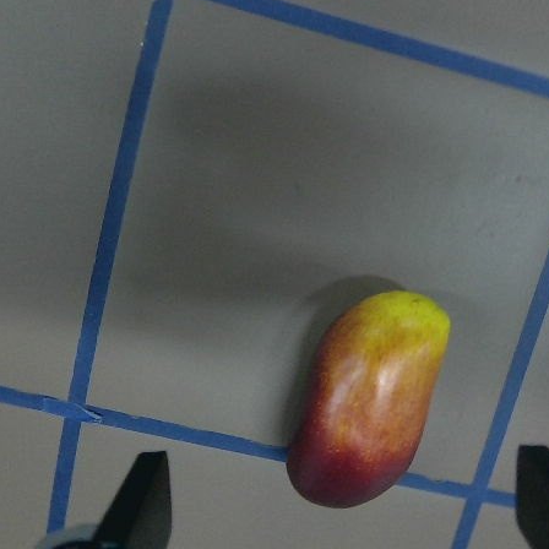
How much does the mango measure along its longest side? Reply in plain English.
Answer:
Maybe 11.4cm.
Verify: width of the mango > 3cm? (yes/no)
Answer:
yes
